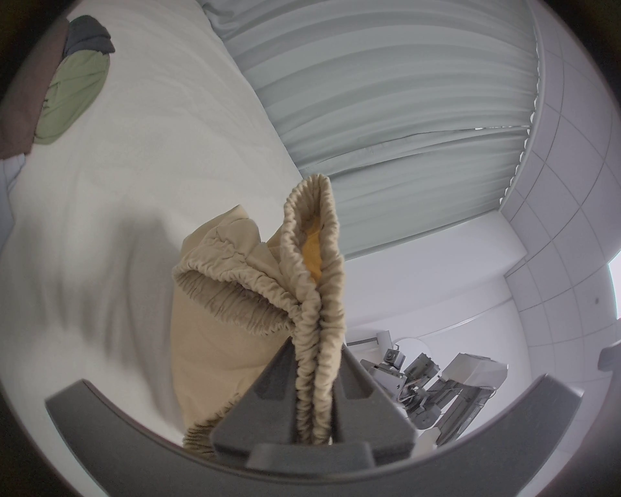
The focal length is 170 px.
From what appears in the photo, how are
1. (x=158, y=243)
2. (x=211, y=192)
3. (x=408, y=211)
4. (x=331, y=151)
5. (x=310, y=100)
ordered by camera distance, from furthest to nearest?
(x=408, y=211), (x=331, y=151), (x=310, y=100), (x=211, y=192), (x=158, y=243)

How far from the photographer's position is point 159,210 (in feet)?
0.586

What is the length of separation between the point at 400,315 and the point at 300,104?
8.532 feet

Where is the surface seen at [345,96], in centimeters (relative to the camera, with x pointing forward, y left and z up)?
(77.9, -20.9, 91.6)

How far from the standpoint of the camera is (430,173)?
1.214 meters

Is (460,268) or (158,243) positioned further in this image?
(460,268)

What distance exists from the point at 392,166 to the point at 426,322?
216.6cm

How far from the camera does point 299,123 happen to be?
0.911 metres

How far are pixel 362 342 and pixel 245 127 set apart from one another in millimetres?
2583

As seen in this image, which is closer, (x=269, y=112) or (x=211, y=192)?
(x=211, y=192)

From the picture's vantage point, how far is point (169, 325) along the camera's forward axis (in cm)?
15.7

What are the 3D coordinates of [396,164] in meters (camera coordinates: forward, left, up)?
(1.171, -0.688, 0.676)

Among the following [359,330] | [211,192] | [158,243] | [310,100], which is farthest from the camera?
[359,330]

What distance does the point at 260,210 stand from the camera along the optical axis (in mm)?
464

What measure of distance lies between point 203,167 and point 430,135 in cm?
145.8

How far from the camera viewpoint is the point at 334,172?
1.200 metres

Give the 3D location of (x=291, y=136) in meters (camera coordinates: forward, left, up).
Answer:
(0.985, 0.124, 0.752)

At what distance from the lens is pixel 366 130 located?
3.196ft

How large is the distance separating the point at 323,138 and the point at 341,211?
69.7 cm

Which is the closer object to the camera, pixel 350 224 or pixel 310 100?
pixel 310 100

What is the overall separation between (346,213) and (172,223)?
5.007ft

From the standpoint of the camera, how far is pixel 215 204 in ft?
0.961

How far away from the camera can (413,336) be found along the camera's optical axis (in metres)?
2.025
